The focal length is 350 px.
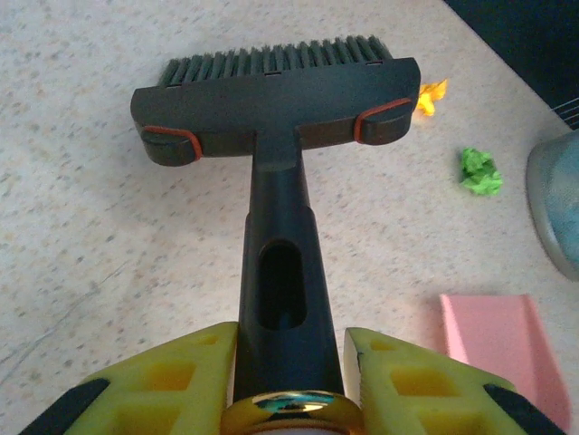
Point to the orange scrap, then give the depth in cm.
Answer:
(432, 95), 37.5 cm

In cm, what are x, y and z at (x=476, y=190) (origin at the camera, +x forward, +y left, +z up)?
(39.0, -20.8, 2.9)

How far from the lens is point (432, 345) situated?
0.321 meters

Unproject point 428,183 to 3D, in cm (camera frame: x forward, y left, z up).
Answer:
(36.8, -14.6, 3.5)

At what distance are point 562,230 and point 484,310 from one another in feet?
0.663

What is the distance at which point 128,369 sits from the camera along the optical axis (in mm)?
68

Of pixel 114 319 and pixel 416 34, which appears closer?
pixel 114 319

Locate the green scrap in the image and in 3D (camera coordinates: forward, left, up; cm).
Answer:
[479, 170], at (37.6, -20.5, 5.0)

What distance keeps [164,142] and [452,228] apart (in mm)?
323

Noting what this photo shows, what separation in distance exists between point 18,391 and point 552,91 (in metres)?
0.736

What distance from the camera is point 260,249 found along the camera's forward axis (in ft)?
0.327

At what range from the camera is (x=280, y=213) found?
0.108m

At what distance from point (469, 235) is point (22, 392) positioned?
1.313 feet

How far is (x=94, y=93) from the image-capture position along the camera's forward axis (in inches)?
8.43

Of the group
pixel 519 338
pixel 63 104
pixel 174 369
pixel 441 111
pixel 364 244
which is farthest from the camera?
pixel 441 111

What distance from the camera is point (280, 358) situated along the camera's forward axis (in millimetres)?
77

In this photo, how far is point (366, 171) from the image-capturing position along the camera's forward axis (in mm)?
323

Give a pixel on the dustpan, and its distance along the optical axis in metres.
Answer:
[498, 340], 0.352 metres

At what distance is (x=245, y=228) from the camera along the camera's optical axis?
112 millimetres

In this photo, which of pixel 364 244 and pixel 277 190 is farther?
pixel 364 244
